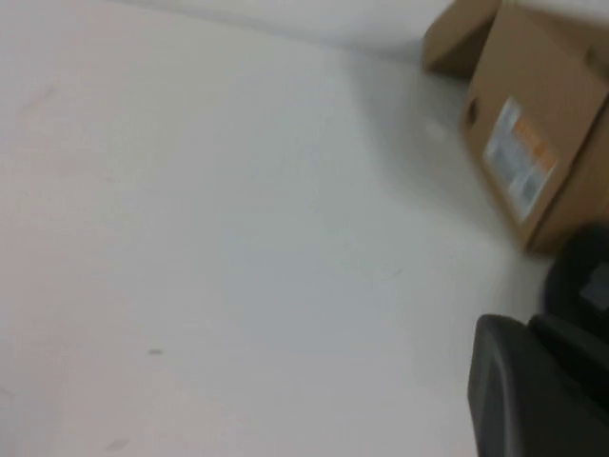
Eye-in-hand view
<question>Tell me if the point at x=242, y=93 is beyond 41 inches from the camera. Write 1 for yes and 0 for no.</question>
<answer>0</answer>
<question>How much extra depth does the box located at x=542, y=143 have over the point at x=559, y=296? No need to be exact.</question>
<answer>2 inches.</answer>
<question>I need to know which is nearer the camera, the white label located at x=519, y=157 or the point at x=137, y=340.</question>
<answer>The point at x=137, y=340 is in front.</answer>
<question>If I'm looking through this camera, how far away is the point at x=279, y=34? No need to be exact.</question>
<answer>Around 27 inches.</answer>
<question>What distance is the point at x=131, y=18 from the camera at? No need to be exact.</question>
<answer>24 inches.</answer>
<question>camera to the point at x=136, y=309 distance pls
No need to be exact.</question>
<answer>It's 11 inches away.</answer>
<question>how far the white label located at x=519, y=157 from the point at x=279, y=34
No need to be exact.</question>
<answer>Around 14 inches, point to point.</answer>
